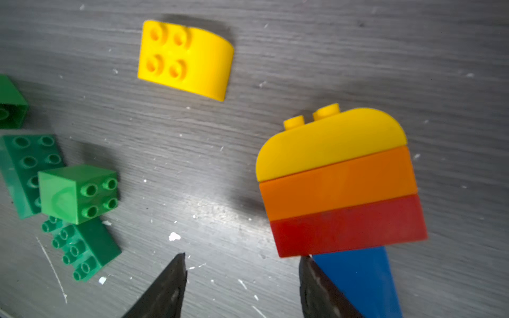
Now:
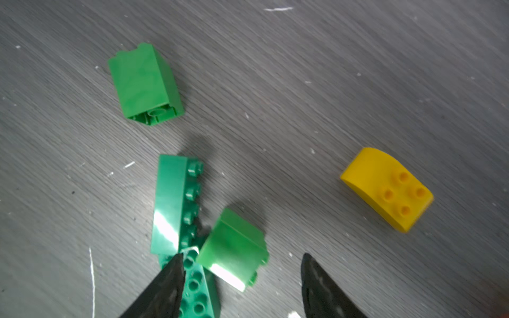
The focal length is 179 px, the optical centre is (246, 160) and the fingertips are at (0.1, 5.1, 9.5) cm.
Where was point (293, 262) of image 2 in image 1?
[150, 187]
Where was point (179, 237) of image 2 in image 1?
[29, 200]
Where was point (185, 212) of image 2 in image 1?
[25, 179]
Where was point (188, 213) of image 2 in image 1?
[30, 178]
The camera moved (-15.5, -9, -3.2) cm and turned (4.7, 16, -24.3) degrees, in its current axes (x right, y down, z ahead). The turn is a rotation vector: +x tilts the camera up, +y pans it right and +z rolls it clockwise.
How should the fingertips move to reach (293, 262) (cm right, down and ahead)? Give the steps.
In image 1: (150, 187)
Lens distortion: small
Without the rotation = (150, 187) rotated by (-4.7, -16, 24.3) degrees = (65, 145)
Shift in x = 65 - 293 = -228 px
Pixels from centre = 65 - 246 = -181 px
Depth = (focal length * move right - pixels from centre * move ahead) / shift = (179 * (-15.5) - (-181) * (-3.2)) / (-228) = (-2774.5 - 579.2) / (-228) = -3353.7 / (-228) = 14.7 cm
Right of the camera: about 3.9 cm
Down from the camera: about 7.9 cm
From the fingertips = (right, down, depth) - fingertips = (3.9, 7.9, 14.7) - (0.1, 5.1, 9.5) = (3.8, 2.8, 5.2) cm
Between the fingers? no
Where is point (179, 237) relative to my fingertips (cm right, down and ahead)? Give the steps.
In image 1: (29, 200)
Lens distortion: small
Without the rotation = (29, 200) rotated by (-4.7, -16, 24.3) degrees = (-164, 79)
Shift in x = -164 - 179 = -343 px
Pixels from centre = -164 - 246 = -410 px
Depth = (focal length * move right - pixels from centre * move ahead) / shift = (179 * (-15.5) - (-410) * (-3.2)) / (-343) = (-2774.5 - 1312) / (-343) = -4086.5 / (-343) = 11.9 cm
Right of the camera: about -4.4 cm
Down from the camera: about 4.8 cm
From the fingertips = (right, down, depth) - fingertips = (-4.4, 4.8, 11.9) - (0.1, 5.1, 9.5) = (-4.5, -0.3, 2.4) cm
Between the fingers? no
